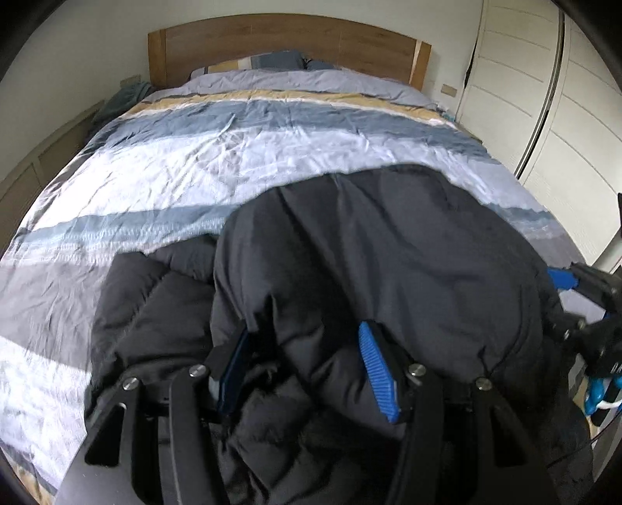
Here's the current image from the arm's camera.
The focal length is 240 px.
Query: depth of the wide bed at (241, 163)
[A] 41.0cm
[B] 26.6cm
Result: A
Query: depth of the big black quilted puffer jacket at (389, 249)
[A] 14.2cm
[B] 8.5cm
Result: A
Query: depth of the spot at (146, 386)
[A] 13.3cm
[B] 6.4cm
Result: B
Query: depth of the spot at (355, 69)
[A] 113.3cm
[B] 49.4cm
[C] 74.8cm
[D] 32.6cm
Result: A
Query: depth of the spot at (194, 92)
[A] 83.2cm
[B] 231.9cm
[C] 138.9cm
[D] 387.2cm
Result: A
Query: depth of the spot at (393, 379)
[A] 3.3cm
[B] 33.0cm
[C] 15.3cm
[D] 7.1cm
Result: D
